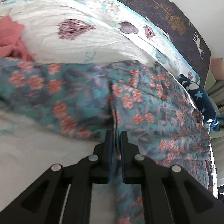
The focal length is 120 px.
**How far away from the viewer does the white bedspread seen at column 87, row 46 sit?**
About 9.2 inches

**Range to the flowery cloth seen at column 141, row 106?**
About 7.2 inches

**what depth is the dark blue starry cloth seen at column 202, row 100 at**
About 18.4 inches

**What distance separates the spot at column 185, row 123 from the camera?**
About 10.3 inches

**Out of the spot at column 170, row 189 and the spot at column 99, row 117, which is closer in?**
The spot at column 170, row 189

